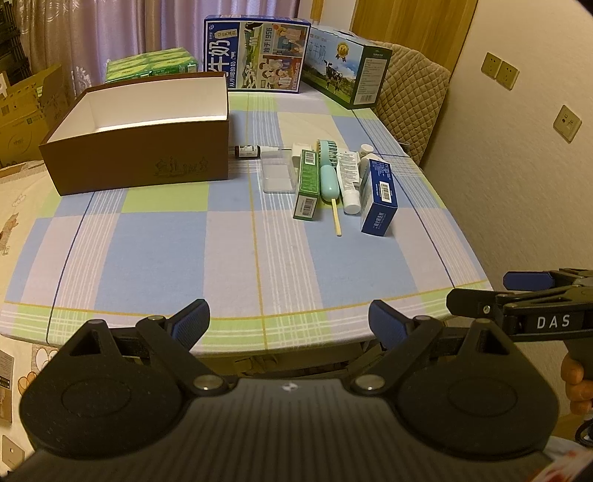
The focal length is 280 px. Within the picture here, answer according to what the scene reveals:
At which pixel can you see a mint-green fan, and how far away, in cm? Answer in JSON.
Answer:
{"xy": [328, 174], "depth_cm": 46.6}

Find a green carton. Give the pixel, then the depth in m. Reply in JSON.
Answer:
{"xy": [308, 185], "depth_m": 0.401}

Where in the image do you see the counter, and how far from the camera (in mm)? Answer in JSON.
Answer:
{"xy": [156, 251], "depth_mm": 354}

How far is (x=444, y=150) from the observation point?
1.035 meters

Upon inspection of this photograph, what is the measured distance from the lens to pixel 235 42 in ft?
1.964

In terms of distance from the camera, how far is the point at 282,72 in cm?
69.7

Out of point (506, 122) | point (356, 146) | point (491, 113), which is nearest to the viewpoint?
point (356, 146)

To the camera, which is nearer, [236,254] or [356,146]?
[236,254]

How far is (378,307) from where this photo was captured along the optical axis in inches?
4.70

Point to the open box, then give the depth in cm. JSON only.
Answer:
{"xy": [141, 162], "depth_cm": 39.8}

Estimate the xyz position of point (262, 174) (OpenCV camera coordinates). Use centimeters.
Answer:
(-4.9, -11.2, 49.5)

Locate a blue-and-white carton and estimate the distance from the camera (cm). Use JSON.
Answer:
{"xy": [380, 197], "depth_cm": 39.3}

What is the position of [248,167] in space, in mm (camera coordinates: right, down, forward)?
(-76, -128, 503)

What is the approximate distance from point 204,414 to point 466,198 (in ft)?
3.894

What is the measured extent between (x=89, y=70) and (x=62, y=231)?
164.8 cm

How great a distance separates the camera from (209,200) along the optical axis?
434 mm

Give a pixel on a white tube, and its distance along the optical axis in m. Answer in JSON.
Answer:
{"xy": [348, 181], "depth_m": 0.465}

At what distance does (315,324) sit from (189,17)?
1745 mm

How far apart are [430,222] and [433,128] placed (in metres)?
0.863

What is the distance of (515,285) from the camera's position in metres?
0.200

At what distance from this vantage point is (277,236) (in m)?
0.404

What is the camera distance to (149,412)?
4.5cm

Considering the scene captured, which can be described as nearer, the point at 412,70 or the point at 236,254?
the point at 236,254
